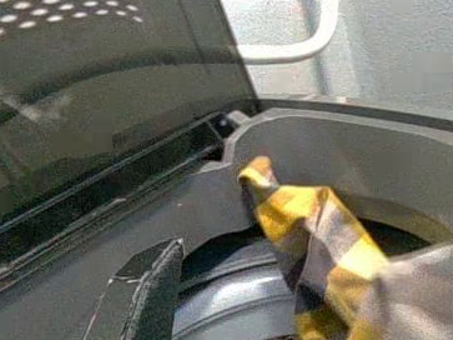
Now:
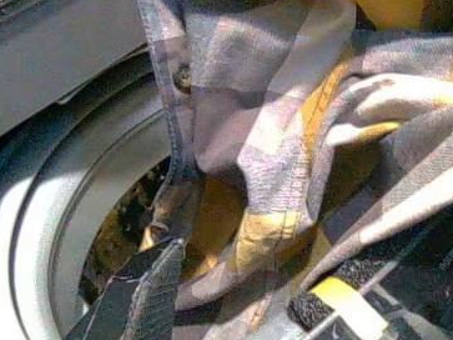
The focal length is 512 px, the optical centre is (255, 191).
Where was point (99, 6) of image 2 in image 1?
[105, 261]
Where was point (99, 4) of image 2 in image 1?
[105, 259]
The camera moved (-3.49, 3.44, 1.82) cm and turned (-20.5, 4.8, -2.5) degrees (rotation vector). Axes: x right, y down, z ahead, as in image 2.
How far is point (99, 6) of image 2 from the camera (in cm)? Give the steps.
In image 1: (105, 261)
Lens distortion: small
Without the rotation = (105, 261) rotated by (20.5, -4.8, 2.5) degrees = (55, 67)
Shift in y = 67 - 6 = 61 px
Pixels from centre = 67 - 191 = -124 px
Depth = (focal length * move down - pixels from centre * move ahead) / shift = (512 * 3.44 - (-124) * 1.82) / 61 = (1761.28 - (-225.68)) / 61 = 1986.96 / 61 = 32.6 cm
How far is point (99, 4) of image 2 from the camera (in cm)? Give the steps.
In image 1: (105, 259)
Lens distortion: small
Without the rotation = (105, 259) rotated by (20.5, -4.8, 2.5) degrees = (54, 65)
Shift in y = 65 - 4 = 61 px
Pixels from centre = 65 - 191 = -126 px
Depth = (focal length * move down - pixels from centre * move ahead) / shift = (512 * 3.44 - (-126) * 1.82) / 61 = (1761.28 - (-229.32)) / 61 = 1990.6 / 61 = 32.6 cm
